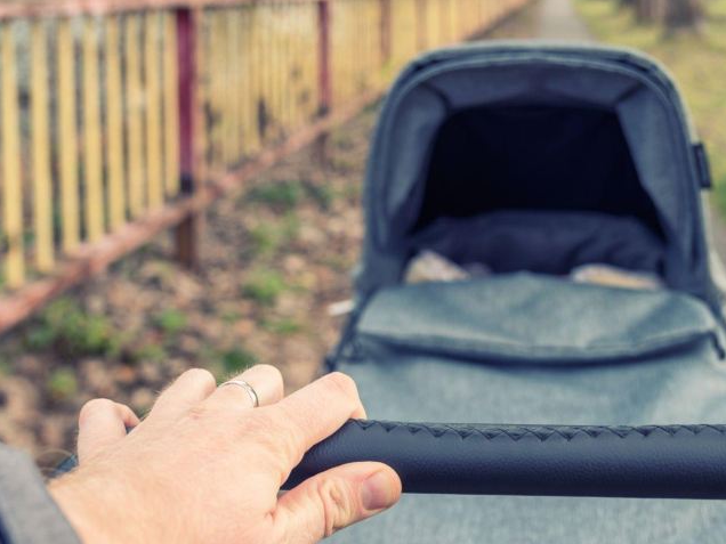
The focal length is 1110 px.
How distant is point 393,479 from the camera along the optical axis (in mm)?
1054

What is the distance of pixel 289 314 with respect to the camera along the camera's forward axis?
215 inches

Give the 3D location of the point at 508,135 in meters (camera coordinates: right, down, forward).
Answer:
(0.46, -0.43, 3.48)

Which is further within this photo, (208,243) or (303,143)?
(303,143)

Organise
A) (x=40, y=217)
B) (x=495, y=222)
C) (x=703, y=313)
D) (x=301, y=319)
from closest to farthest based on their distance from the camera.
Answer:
1. (x=703, y=313)
2. (x=495, y=222)
3. (x=40, y=217)
4. (x=301, y=319)

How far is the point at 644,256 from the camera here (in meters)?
3.10

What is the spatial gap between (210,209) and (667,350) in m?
5.38

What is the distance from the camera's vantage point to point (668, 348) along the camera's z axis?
91.4 inches

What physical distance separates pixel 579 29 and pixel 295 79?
21.4m

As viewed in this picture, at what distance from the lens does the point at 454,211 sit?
11.7ft

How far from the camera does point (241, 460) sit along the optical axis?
1005mm

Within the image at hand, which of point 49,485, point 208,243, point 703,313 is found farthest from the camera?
point 208,243

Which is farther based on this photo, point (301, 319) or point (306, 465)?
point (301, 319)

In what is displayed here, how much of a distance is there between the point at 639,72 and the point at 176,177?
3620mm

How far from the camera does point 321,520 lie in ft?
3.44

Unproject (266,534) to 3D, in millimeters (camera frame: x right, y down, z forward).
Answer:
(-86, 236, 1002)

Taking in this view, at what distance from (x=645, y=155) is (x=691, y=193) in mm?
179

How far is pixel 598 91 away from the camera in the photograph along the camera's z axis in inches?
114

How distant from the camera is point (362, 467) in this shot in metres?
1.06

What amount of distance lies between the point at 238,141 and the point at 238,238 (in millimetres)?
661

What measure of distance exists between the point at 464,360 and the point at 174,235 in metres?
3.81

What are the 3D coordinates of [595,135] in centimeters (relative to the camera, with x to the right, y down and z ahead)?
(72, -42, 340)

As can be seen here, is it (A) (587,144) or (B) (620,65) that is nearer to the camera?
(B) (620,65)
